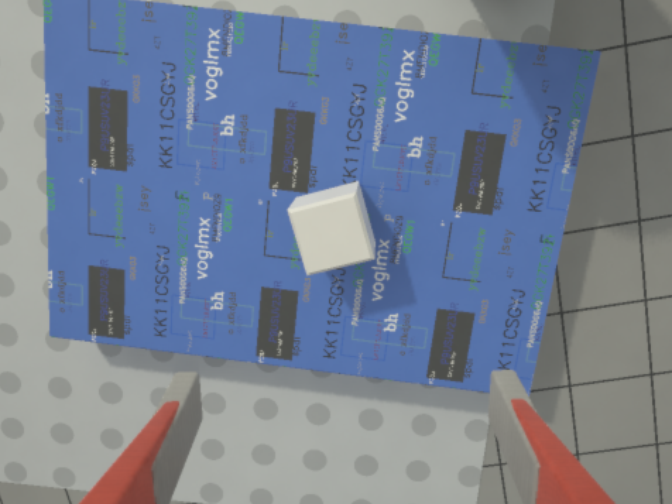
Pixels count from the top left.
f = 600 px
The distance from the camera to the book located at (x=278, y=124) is 25.8 cm.
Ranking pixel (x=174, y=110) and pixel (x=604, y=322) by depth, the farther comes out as pixel (x=604, y=322).
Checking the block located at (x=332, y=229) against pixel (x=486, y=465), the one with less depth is the block located at (x=332, y=229).
